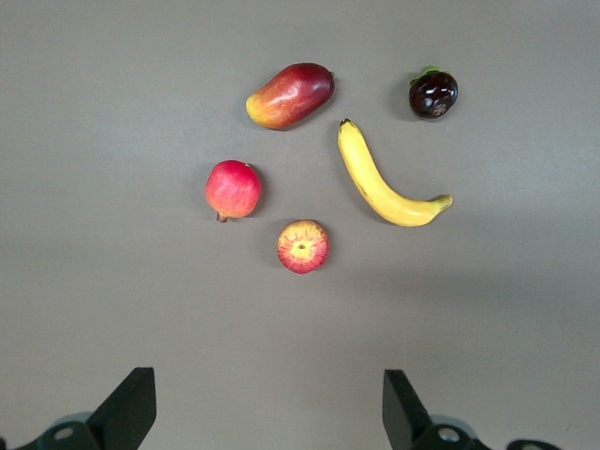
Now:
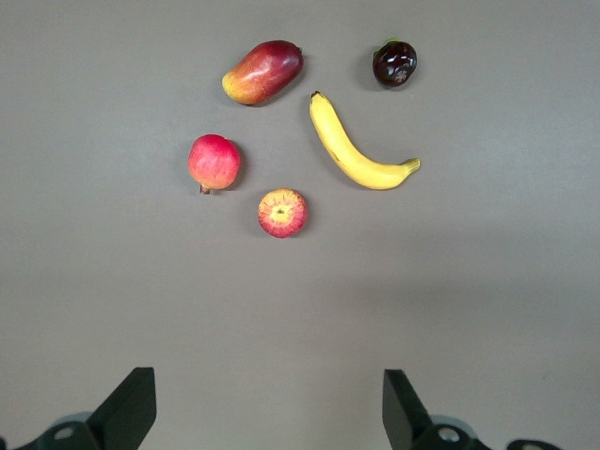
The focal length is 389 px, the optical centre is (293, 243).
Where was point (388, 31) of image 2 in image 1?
[427, 57]
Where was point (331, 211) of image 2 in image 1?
[354, 245]
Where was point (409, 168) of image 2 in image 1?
[440, 205]
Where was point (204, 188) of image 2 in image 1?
[221, 216]
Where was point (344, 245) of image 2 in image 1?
[366, 281]
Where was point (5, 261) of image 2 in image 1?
[9, 277]
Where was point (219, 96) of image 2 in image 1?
[242, 117]
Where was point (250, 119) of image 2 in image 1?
[273, 143]
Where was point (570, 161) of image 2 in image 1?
out of view
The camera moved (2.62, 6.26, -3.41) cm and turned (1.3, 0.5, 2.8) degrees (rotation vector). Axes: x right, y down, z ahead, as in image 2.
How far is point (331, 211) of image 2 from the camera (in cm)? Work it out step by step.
Match in image 1: (354, 245)
Lens distortion: small
Without the rotation = (354, 245) rotated by (-1.3, -0.5, -2.8) degrees = (351, 251)
Shift in y = 251 - 211 = 40 px
Pixels from centre = 251 - 243 = 8 px
Depth = (focal length * move down - pixels from centre * move ahead) / shift = (389 * 6.26 - 8 * (-3.41)) / 40 = (2435.14 - (-27.28)) / 40 = 2462.42 / 40 = 61.6 cm
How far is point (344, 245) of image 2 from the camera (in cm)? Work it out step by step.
Match in image 1: (366, 281)
Lens distortion: small
Without the rotation = (366, 281) rotated by (-1.3, -0.5, -2.8) degrees = (365, 286)
Shift in y = 286 - 245 = 41 px
Pixels from centre = 286 - 243 = 43 px
Depth = (focal length * move down - pixels from centre * move ahead) / shift = (389 * 6.26 - 43 * (-3.41)) / 41 = (2435.14 - (-146.63)) / 41 = 2581.77 / 41 = 63.0 cm
